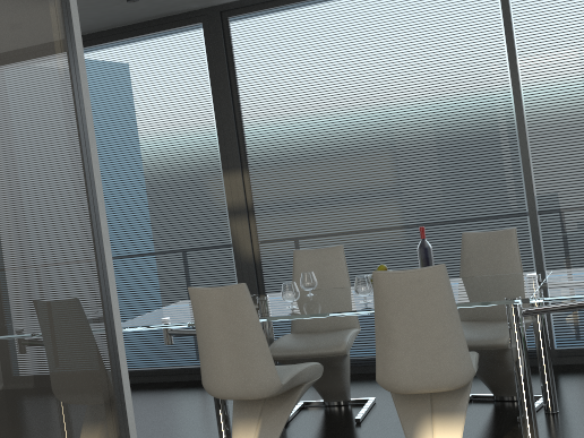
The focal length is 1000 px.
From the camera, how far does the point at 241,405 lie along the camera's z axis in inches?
200

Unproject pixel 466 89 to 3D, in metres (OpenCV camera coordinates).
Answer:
(1.12, -0.84, 6.61)

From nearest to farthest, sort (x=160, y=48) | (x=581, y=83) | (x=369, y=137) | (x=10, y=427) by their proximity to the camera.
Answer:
(x=10, y=427) → (x=581, y=83) → (x=369, y=137) → (x=160, y=48)

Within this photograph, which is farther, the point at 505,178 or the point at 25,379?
the point at 505,178

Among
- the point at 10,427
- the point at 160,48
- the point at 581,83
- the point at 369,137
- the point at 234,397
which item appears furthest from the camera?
the point at 160,48

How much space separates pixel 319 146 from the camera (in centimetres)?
698

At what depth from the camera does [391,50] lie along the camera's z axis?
677 centimetres

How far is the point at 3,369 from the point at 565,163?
4276 mm

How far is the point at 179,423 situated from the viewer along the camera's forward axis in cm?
617

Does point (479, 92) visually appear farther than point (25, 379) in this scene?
Yes

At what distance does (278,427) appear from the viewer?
4893 mm

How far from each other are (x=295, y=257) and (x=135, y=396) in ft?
5.92

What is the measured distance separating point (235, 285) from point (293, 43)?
2.82 meters

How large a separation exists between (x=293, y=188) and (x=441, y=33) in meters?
1.46

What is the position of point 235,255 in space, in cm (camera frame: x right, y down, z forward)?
(-41, 26, 727)

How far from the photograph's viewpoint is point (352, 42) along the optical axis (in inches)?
269

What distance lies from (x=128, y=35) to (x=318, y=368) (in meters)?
3.41

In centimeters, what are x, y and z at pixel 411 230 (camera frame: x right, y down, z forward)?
(79, 7, 682)

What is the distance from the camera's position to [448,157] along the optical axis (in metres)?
6.71

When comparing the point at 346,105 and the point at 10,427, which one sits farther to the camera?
the point at 346,105

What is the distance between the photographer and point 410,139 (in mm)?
6786

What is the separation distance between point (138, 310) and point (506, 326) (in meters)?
3.15

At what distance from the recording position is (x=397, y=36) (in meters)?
6.72
